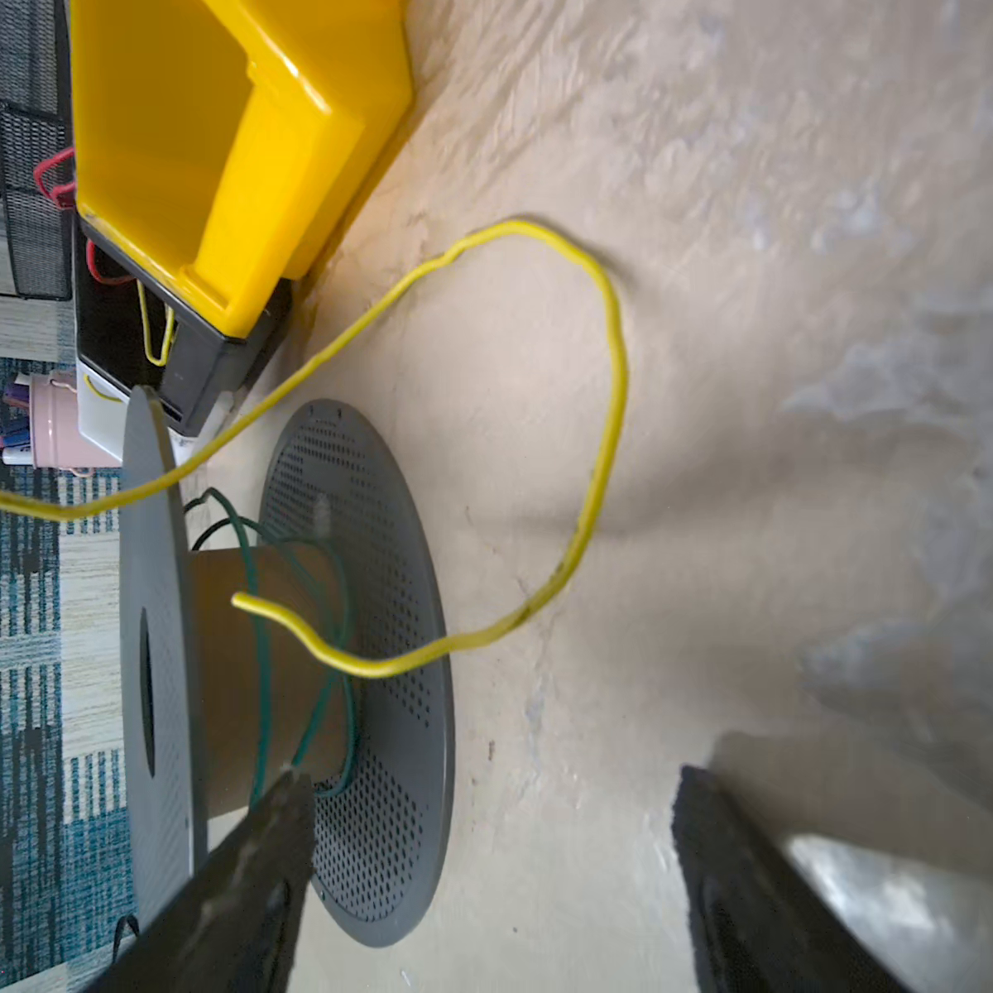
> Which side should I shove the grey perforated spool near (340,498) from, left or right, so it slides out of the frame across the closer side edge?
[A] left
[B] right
[B]
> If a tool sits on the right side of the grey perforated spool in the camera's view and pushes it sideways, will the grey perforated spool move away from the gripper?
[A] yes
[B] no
[A]
